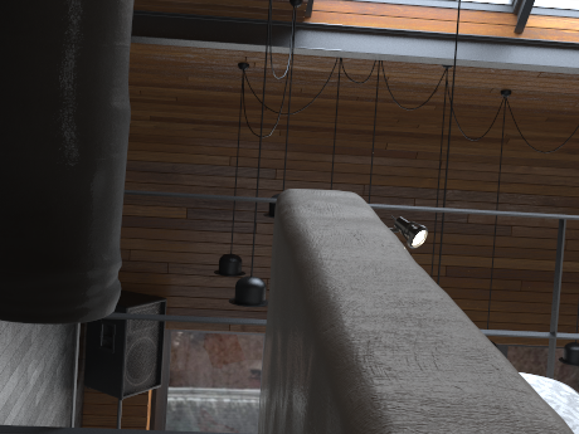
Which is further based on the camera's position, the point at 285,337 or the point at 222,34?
the point at 222,34

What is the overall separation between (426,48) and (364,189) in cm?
247

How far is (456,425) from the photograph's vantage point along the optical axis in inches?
44.8

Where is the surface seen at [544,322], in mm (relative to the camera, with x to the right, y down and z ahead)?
(2096, 866, 9202)

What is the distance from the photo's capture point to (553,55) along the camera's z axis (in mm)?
6675

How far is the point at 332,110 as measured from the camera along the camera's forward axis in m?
8.11

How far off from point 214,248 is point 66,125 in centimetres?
591

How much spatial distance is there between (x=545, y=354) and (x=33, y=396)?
4.96 metres

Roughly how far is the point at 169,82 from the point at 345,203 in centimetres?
508

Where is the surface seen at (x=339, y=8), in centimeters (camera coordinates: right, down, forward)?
(30, -125, 661)

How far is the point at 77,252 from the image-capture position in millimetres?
3142

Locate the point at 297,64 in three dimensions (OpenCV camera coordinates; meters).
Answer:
(0.05, -0.99, 7.24)

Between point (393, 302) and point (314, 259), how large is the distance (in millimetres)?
364

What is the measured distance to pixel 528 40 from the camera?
6.66m

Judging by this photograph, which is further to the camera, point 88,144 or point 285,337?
point 88,144

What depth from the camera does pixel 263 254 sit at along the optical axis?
29.5ft

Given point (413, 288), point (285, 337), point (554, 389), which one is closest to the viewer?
point (413, 288)

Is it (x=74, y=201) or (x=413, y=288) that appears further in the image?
(x=74, y=201)

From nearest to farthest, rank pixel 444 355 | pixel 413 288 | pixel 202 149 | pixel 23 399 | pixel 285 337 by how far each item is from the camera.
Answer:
pixel 444 355, pixel 413 288, pixel 285 337, pixel 23 399, pixel 202 149

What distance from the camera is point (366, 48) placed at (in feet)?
21.6

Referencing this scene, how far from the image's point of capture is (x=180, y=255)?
895cm

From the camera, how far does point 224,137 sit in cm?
864

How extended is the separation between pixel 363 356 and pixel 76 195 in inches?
73.6
